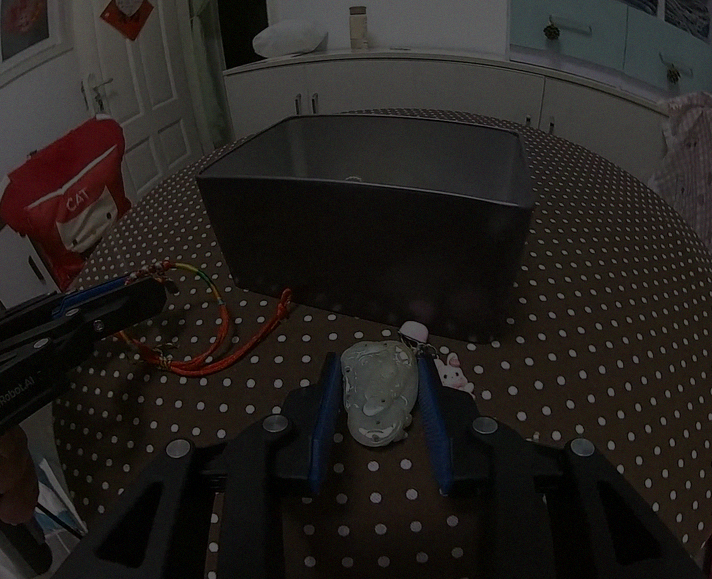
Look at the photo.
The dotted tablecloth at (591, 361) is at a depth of 11.8 cm.
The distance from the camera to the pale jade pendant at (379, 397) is 11.2 cm.
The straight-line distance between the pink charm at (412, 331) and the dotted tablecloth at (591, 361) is 8.6 cm.
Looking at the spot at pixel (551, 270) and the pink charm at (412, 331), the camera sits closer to the pink charm at (412, 331).
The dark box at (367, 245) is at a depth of 12.1 cm.
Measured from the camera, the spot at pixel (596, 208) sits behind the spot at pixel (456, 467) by 14.2 cm.
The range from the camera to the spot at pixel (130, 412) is 12.0 cm.
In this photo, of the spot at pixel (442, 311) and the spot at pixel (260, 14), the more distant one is the spot at pixel (260, 14).
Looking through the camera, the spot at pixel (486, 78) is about 71.5 cm away.
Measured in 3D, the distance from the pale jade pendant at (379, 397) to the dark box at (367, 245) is 5.5 cm.
